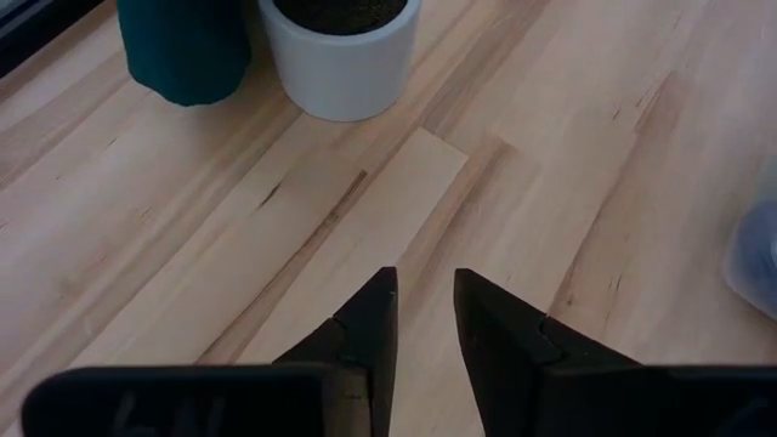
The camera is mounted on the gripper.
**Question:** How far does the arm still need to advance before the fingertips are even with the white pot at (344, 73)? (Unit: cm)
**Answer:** 14.5 cm

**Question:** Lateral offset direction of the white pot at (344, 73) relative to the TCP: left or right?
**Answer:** Left

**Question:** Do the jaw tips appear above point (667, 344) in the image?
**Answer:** Yes

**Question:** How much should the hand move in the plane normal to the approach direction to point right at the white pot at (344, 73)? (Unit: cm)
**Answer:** Left by 3.8 cm, up by 5.9 cm

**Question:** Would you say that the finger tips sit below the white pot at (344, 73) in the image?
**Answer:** Yes

